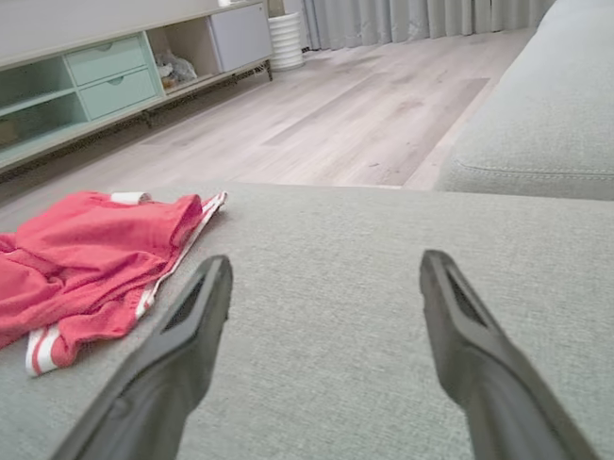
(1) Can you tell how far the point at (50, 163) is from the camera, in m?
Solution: Maybe 2.347 meters.
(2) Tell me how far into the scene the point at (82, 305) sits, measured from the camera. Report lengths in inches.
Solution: 12.2 inches.
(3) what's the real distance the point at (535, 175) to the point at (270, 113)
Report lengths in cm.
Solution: Around 200.4 centimeters, point to point.
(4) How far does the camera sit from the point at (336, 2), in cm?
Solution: The point at (336, 2) sits about 376.0 centimeters away.
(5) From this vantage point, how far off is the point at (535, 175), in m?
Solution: The depth is 0.503 meters.
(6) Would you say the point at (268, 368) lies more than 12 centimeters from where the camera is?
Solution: yes
